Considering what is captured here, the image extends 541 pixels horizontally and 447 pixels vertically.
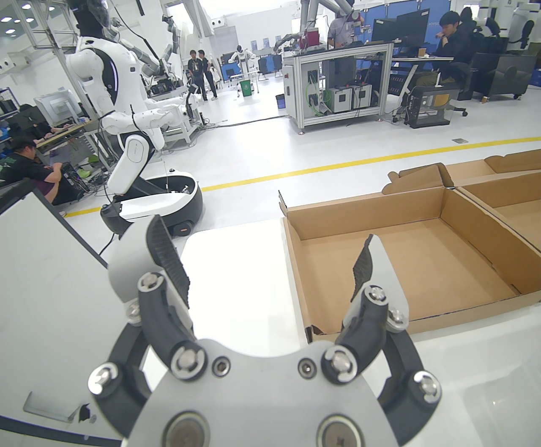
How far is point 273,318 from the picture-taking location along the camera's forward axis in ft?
1.043

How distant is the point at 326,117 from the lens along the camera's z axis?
8.938 feet

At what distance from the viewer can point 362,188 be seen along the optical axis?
1689 millimetres

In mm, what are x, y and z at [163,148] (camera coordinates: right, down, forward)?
(-1765, -1377, 3518)

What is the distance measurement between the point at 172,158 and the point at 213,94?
3347mm

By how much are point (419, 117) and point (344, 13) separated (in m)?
1.635

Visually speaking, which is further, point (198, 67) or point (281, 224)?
point (198, 67)

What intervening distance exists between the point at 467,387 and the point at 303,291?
21.2cm

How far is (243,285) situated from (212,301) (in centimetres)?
6.1

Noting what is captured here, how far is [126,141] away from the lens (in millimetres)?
1259

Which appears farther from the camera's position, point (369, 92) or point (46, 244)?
point (369, 92)

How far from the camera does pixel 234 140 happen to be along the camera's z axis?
3.066 metres

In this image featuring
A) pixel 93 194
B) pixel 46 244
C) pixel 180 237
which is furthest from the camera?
pixel 93 194

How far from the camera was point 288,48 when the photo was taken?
3102mm

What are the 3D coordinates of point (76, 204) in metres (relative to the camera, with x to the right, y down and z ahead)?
(-2.365, -0.278, 2.433)

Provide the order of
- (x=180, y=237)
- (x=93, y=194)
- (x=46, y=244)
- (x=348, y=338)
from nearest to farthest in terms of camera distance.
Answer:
(x=348, y=338), (x=46, y=244), (x=180, y=237), (x=93, y=194)

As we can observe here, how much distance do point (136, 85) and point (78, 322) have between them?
129.0 cm

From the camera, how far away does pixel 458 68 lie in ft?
7.067

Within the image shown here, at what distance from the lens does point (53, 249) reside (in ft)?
1.330

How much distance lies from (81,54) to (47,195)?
6.773 ft

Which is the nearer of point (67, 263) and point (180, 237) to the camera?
point (67, 263)

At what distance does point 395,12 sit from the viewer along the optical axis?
8.639 ft

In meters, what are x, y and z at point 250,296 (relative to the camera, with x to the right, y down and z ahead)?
(-0.023, 0.122, 0.353)
